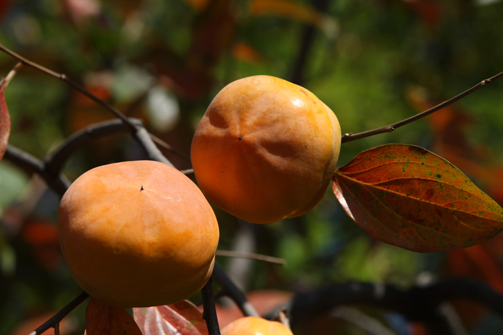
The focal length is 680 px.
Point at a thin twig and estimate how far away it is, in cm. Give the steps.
Position in the image: (251, 256)
Endpoints: (216, 251), (286, 261)
Apparent size = sqrt((286 - 216)**2 + (261 - 251)**2) = 71 px
True size ~ 4.2 cm
Distance = focal length * true size / apparent size = 680 * 4.2 / 71 = 40.2 cm
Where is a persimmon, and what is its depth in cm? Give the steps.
Position in the image: (137, 234)
Endpoints: (59, 207), (214, 260)
Apparent size = sqrt((214 - 59)**2 + (260 - 207)**2) = 164 px
True size ~ 7.0 cm
Distance = focal length * true size / apparent size = 680 * 7.0 / 164 = 29.0 cm
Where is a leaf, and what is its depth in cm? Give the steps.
Position in the image: (171, 319)
Endpoints: (134, 318), (205, 321)
Apparent size = sqrt((205 - 134)**2 + (321 - 318)**2) = 71 px
True size ~ 3.5 cm
Distance = focal length * true size / apparent size = 680 * 3.5 / 71 = 33.5 cm
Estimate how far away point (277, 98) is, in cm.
31.6
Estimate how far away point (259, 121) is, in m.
0.314
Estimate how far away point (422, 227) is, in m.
0.317
